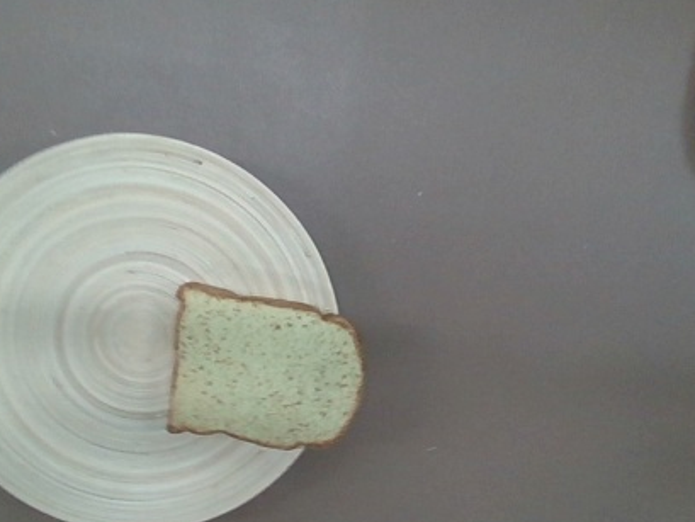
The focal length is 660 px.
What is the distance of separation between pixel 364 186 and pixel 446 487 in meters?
0.265

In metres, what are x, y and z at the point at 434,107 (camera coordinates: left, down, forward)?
(-0.065, -0.116, 0.523)

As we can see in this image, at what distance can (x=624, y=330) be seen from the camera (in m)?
0.574

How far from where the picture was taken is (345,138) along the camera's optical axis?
0.514 m

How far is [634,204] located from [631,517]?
10.94 inches

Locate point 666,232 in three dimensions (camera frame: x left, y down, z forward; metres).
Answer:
(-0.260, -0.022, 0.570)

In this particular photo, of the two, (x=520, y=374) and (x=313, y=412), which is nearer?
(x=313, y=412)

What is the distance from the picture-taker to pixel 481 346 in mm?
554

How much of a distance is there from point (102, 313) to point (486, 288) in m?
0.305

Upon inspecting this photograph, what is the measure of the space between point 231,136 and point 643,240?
0.344 metres

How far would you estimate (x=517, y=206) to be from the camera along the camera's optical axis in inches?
21.46

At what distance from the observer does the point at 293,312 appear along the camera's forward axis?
1.549ft

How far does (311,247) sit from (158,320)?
13.1 centimetres

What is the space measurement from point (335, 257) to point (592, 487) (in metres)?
0.309

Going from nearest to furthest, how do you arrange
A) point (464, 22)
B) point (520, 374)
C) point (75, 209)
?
point (75, 209) → point (464, 22) → point (520, 374)

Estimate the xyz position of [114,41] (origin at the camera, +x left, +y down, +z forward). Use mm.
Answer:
(169, -159, 474)

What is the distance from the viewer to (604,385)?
22.73 inches

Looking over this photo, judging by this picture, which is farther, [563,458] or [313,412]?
[563,458]

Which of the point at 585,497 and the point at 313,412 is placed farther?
the point at 585,497

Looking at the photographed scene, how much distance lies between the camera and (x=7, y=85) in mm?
463

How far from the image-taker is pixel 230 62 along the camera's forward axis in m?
0.492

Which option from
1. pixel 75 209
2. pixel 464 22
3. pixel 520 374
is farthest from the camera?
pixel 520 374

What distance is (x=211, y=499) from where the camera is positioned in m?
0.496
